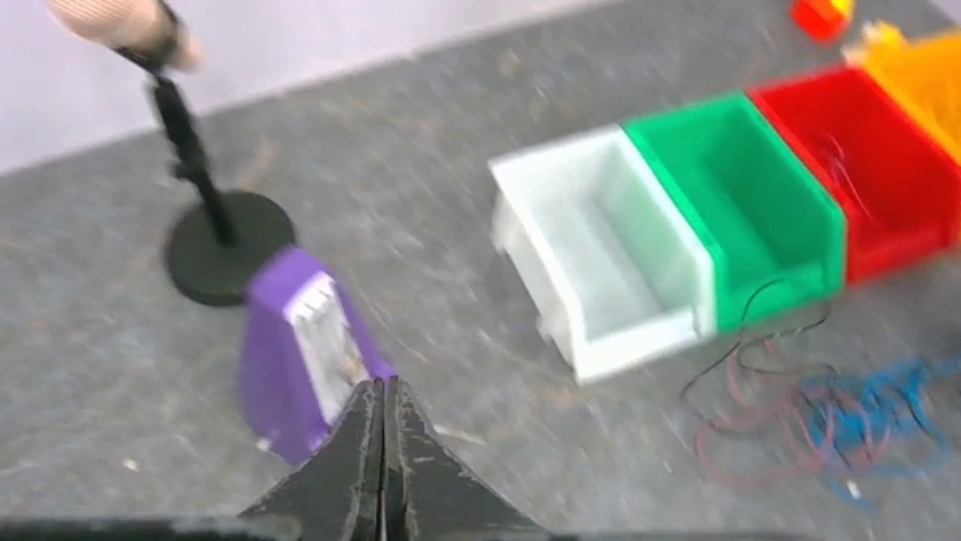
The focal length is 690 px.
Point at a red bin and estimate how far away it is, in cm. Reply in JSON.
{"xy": [884, 170], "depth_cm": 61.2}
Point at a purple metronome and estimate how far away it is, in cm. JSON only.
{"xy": [309, 351], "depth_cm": 38.6}
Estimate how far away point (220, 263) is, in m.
0.584
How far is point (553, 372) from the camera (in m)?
0.553
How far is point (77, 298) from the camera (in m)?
0.586
